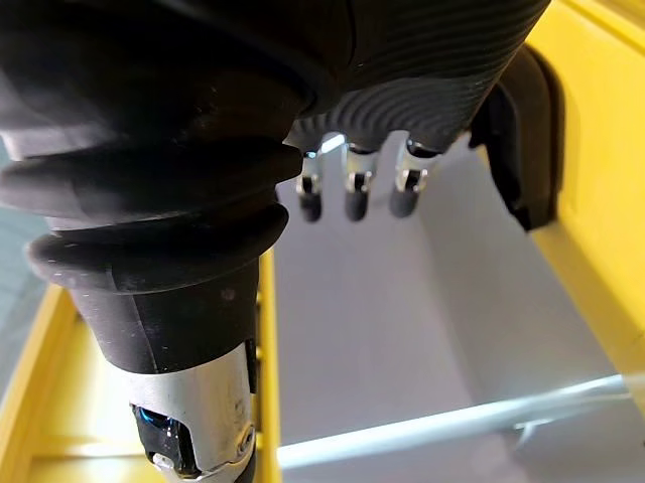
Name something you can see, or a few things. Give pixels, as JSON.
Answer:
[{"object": "housings", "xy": [529, 130]}]

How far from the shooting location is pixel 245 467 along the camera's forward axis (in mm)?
111

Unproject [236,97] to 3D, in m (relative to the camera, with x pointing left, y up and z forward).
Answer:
(0.013, 0.027, 0.052)

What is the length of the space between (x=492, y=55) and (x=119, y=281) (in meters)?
0.101

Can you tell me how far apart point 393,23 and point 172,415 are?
112 millimetres

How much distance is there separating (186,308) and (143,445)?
0.054 metres

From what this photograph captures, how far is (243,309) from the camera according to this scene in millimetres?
82

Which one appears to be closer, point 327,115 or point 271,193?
point 271,193

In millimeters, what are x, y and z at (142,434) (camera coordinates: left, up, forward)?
(50, -52, 88)

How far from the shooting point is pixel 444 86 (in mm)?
89

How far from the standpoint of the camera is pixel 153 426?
3.38 inches

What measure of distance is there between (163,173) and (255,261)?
0.116ft

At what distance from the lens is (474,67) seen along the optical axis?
81 mm

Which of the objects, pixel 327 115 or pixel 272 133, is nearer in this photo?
pixel 272 133

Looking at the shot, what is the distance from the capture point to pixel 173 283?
0.060 meters

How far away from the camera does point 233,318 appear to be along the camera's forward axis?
0.264ft

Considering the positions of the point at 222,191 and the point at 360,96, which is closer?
the point at 222,191

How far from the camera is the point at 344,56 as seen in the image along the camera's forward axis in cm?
6.2
